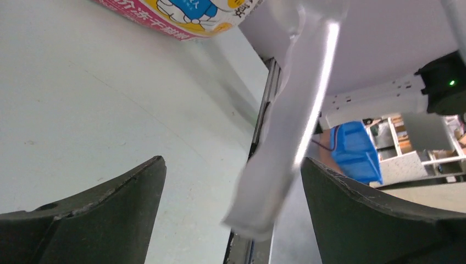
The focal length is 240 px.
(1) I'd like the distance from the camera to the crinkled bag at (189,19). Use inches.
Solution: Around 13.3 inches.
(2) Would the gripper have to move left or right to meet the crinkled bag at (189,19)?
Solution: Looks like left.
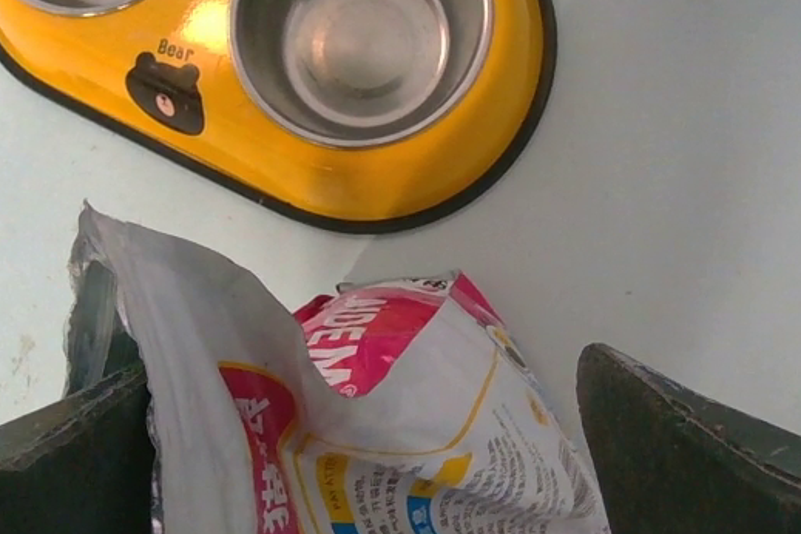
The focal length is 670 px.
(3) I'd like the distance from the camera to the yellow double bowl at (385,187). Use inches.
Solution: Around 14.2 inches.
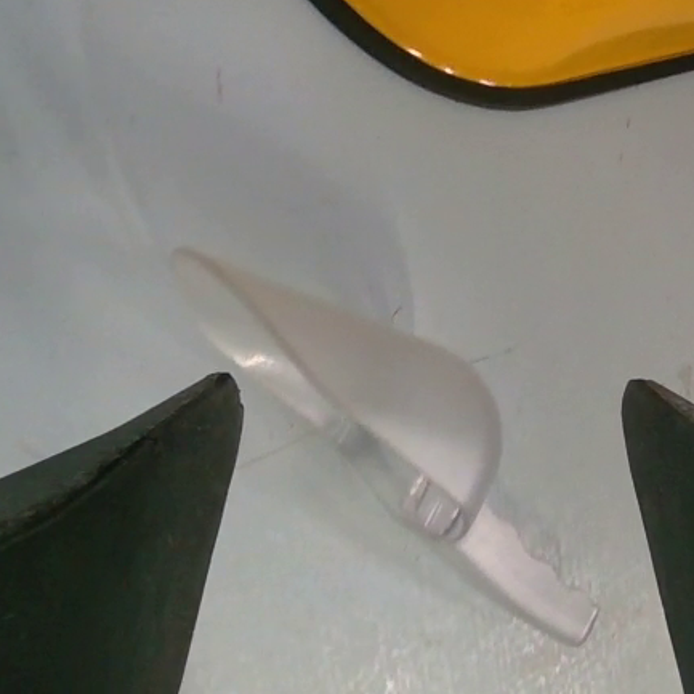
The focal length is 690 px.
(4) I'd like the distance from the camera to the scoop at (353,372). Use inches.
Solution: Around 9.0 inches.
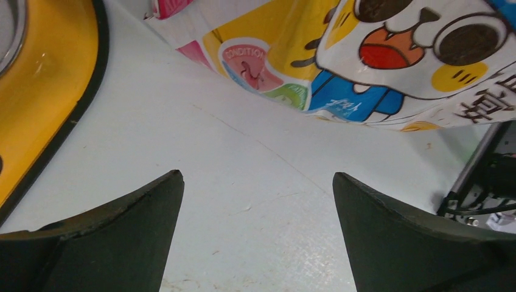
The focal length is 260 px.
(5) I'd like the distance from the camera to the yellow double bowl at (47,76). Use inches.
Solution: Around 7.4 inches.
